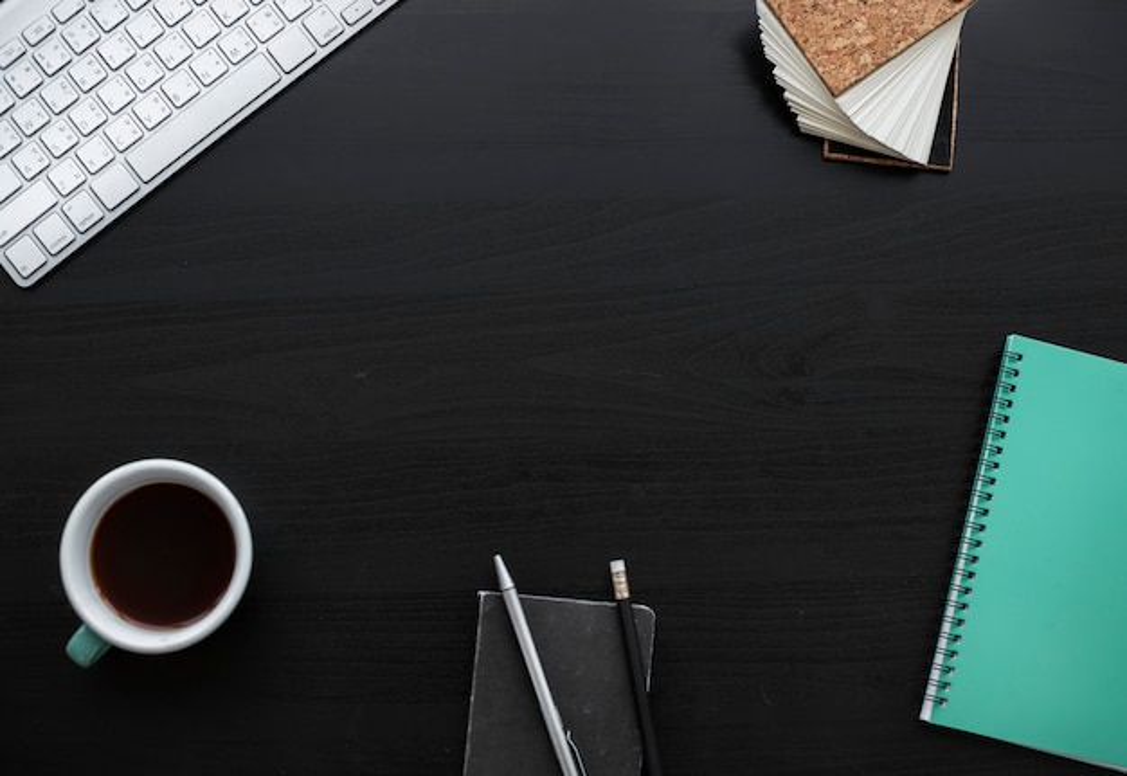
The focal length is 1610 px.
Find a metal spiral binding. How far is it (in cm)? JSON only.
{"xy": [974, 533], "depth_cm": 85.6}
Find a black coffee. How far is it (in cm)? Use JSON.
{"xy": [162, 555], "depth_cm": 81.9}
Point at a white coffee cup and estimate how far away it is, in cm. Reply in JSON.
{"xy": [94, 596], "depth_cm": 80.0}
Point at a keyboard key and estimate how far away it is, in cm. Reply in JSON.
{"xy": [202, 117], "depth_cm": 83.9}
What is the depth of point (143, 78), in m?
0.832
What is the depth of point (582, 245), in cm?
86.5
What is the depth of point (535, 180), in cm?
86.7
